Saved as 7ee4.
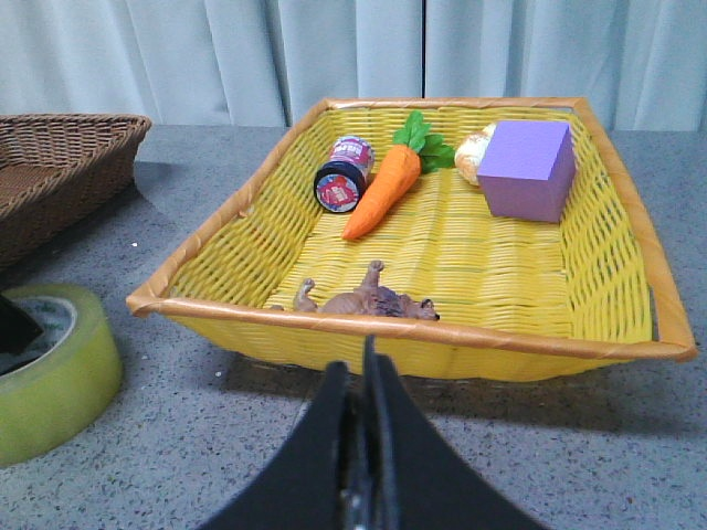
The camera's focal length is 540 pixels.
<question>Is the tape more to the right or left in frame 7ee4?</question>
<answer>left</answer>
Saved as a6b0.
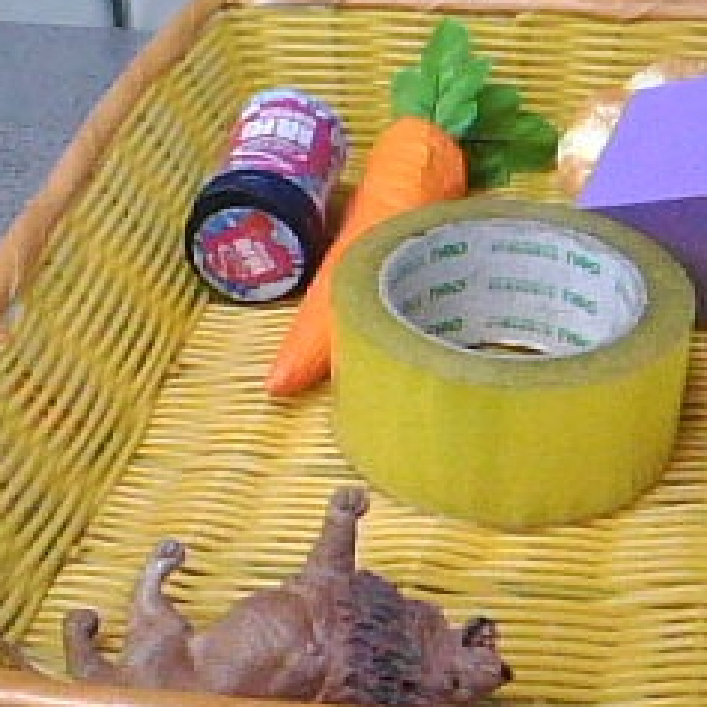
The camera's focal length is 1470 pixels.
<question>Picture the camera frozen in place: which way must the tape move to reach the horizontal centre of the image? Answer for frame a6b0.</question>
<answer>left</answer>
